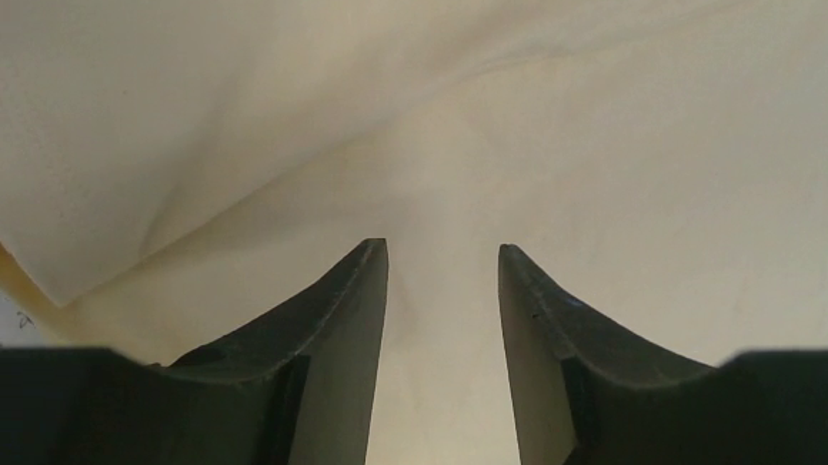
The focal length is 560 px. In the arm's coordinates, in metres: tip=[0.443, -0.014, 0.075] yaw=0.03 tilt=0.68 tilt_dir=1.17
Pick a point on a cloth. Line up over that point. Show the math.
Cloth: at (614, 59)
Where the gripper would land: (396, 200)
Gap right in the picture ≈ 0.083 m
Gap up in the picture ≈ 0.048 m
Picture right, in the arm's axes = (cos(yaw), sin(yaw)) = (cos(0.03), sin(0.03)) = (1.000, 0.030)
Picture up, in the arm's axes = (-sin(yaw), cos(yaw)) = (-0.030, 1.000)
Move = gap right · picture right + gap up · picture up = 0.083 · (1.000, 0.030) + 0.048 · (-0.030, 1.000) = (0.082, 0.050) m
Target = tip + move = (0.443, -0.014) + (0.082, 0.050) = (0.525, 0.036) m
Length of the move = √(0.082² + 0.050²) = 0.096 m
Lined up already (within 0.02 m)? 0.096 ≥ 0.02, so no
